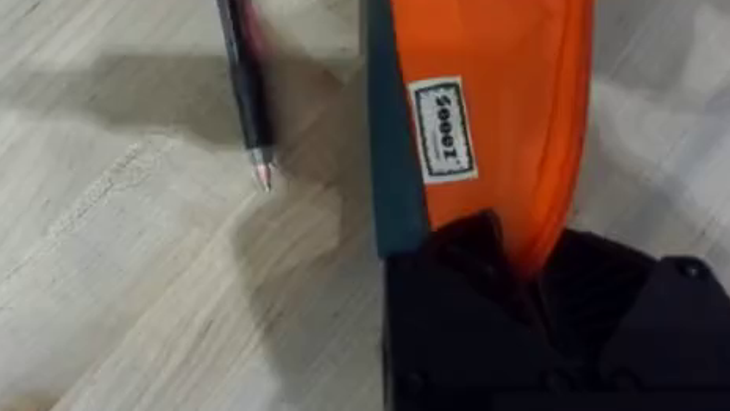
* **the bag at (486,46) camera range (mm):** 178
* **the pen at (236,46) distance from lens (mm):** 220
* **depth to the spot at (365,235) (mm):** 246
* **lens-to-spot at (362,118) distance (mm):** 242
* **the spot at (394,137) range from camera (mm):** 215
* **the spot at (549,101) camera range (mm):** 166
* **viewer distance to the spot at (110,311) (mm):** 223
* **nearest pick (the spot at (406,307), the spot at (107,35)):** spot at (406,307)
